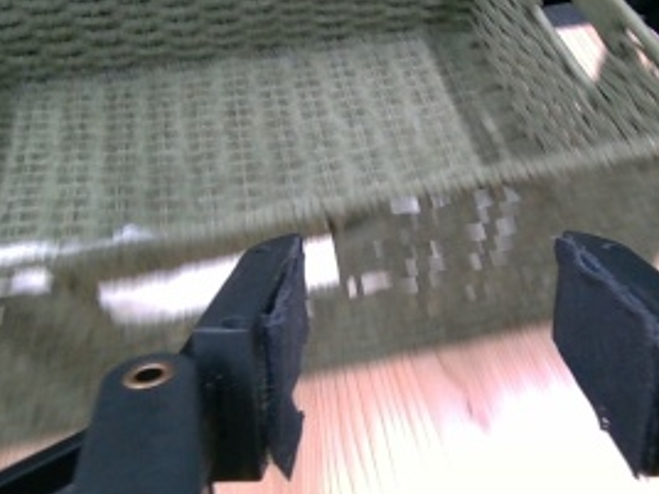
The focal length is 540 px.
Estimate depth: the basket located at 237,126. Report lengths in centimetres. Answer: The depth is 36.4 centimetres.
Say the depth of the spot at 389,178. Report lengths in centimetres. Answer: Around 32.8 centimetres.
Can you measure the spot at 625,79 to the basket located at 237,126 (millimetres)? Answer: I get 237 millimetres.
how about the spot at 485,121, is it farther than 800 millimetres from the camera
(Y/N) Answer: N
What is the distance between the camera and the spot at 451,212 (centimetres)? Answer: Its depth is about 18.1 centimetres.
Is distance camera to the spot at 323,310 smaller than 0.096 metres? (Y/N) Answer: N
